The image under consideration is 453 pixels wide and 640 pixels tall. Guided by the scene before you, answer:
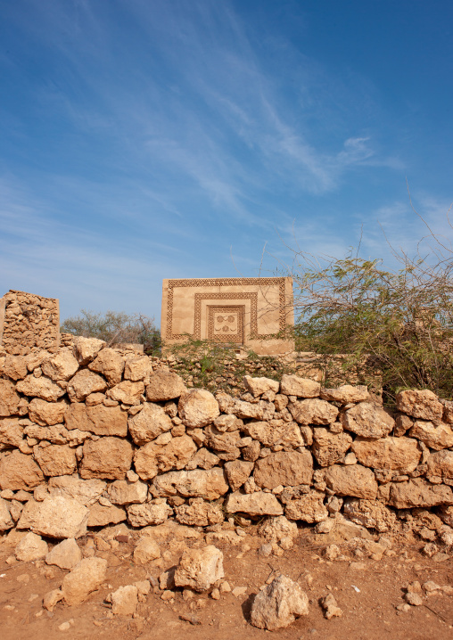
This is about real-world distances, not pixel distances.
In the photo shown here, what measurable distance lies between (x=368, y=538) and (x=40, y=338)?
7.29 m

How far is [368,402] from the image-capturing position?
3.65 metres

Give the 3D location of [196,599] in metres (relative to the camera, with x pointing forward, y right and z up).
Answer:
(2.76, -0.19, -1.82)

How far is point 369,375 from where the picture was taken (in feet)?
15.6

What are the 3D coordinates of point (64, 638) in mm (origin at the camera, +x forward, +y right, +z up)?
(2463, -939, -1849)

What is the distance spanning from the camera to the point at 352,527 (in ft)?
11.5

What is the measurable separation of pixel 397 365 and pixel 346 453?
1311mm

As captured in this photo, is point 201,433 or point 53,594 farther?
point 201,433

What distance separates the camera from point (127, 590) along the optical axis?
275 cm

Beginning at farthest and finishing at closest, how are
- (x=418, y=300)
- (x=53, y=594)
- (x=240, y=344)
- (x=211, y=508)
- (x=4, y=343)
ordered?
(x=240, y=344), (x=4, y=343), (x=418, y=300), (x=211, y=508), (x=53, y=594)

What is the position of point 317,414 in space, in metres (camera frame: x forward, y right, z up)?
(3.58, 0.76, -0.79)

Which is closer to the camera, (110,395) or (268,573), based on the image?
(268,573)

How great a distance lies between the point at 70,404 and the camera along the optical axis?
3.67 meters

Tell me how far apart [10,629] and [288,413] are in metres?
2.37

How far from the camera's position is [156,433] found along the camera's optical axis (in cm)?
356

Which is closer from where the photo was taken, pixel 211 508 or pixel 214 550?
pixel 214 550

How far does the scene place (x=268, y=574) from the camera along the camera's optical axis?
3.00 metres

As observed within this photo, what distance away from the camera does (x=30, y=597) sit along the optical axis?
2.80 metres

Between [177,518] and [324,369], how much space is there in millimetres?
2729

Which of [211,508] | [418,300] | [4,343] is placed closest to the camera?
[211,508]

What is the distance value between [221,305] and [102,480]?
333 inches

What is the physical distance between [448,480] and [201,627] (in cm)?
226

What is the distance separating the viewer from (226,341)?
11.7 metres
